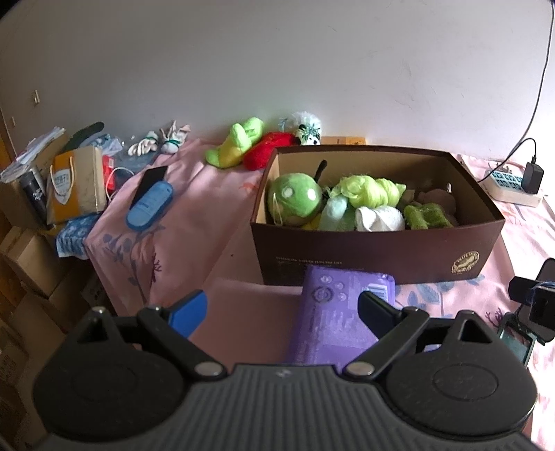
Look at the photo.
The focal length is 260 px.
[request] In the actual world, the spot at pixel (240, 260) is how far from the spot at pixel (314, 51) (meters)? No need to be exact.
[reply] 0.56
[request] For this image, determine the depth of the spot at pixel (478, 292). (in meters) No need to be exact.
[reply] 0.29
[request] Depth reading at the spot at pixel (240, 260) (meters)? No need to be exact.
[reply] 0.39
